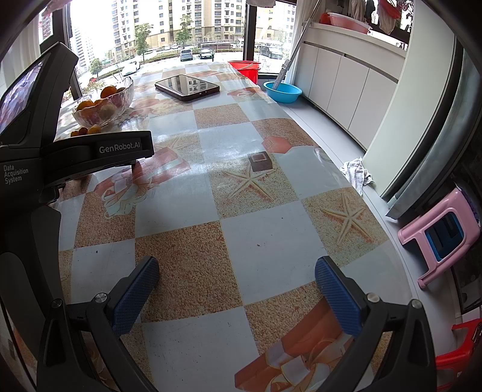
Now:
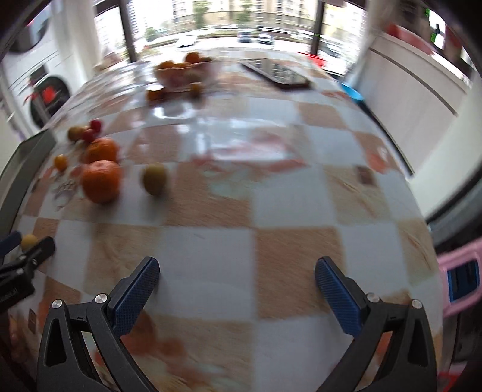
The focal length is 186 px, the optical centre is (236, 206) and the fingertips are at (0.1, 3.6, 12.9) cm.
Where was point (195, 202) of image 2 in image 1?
[96, 224]
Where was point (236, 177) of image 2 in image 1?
[126, 195]
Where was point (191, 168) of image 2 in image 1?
[95, 196]
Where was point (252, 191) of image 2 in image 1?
[137, 204]
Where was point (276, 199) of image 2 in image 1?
[156, 207]
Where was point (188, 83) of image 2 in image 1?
[105, 118]
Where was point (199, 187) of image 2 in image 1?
[99, 211]
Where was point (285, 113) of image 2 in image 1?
[182, 124]
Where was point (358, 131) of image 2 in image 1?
[260, 120]
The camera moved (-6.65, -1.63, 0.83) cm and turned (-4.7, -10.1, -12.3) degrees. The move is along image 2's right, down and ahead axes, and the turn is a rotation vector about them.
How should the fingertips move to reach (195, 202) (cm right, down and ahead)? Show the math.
In image 1: (96, 224)
Lens distortion: too large to triangulate
Depth by eye ≈ 13.8 cm
Right of the camera = (x − centre x) × depth ÷ focal length = (195 − 236) × 13.8 ÷ 186 = -3.0 cm
Down from the camera = (y − centre y) × depth ÷ focal length = (202 − 206) × 13.8 ÷ 186 = -0.3 cm
Offset = (right, down, depth) − fingertips = (-3.0, -0.3, 13.8) − (0.1, 3.6, 12.9) = (-3.1, -3.9, 0.9) cm
Between the fingers? no
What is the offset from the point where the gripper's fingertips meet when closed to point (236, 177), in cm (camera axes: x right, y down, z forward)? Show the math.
In image 1: (126, 195)
Lens distortion: too large to triangulate
Depth by eye ≈ 15.0 cm
Right of the camera = (x − centre x) × depth ÷ focal length = (236 − 236) × 15.0 ÷ 186 = 0.0 cm
Down from the camera = (y − centre y) × depth ÷ focal length = (177 − 206) × 15.0 ÷ 186 = -2.3 cm
Offset = (right, down, depth) − fingertips = (0.0, -2.3, 15.0) − (0.1, 3.6, 12.9) = (-0.1, -5.9, 2.1) cm
Between the fingers? no
